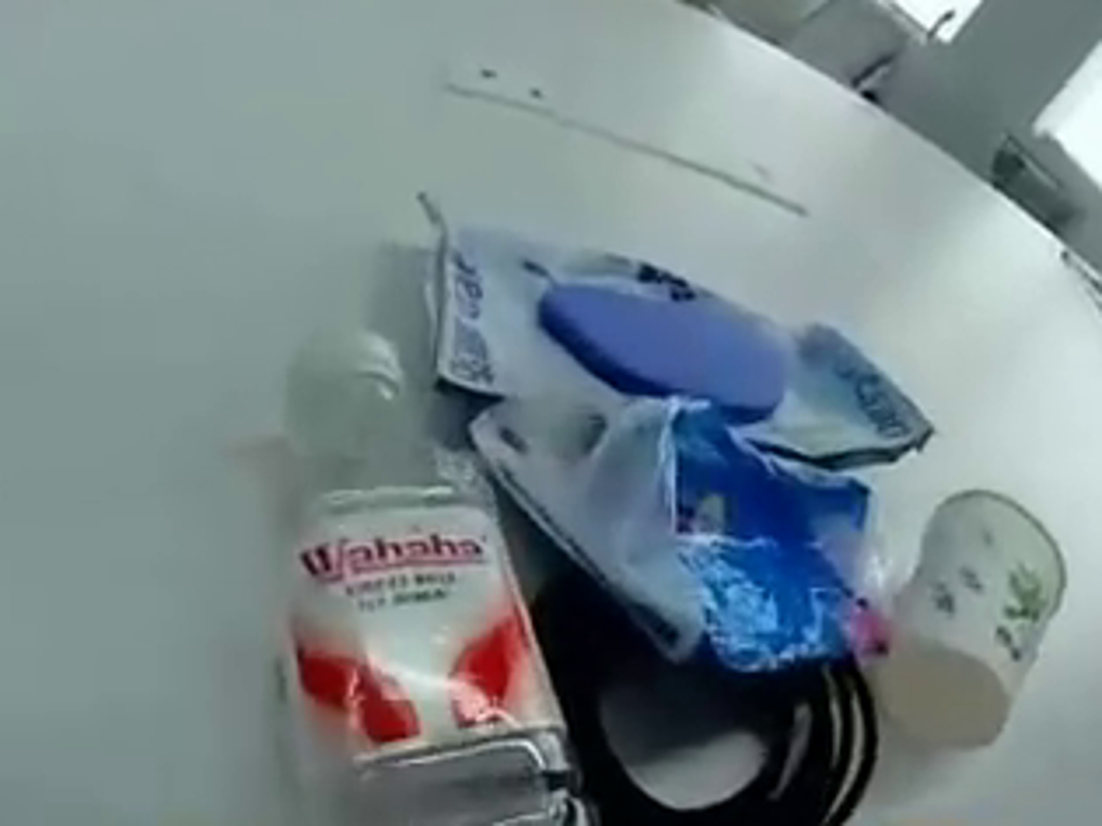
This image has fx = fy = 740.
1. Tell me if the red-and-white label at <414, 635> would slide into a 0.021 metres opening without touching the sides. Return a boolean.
False
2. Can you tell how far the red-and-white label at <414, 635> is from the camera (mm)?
It's roughly 131 millimetres from the lens.
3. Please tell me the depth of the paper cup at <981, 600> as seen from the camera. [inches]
It's roughly 8.9 inches from the lens.
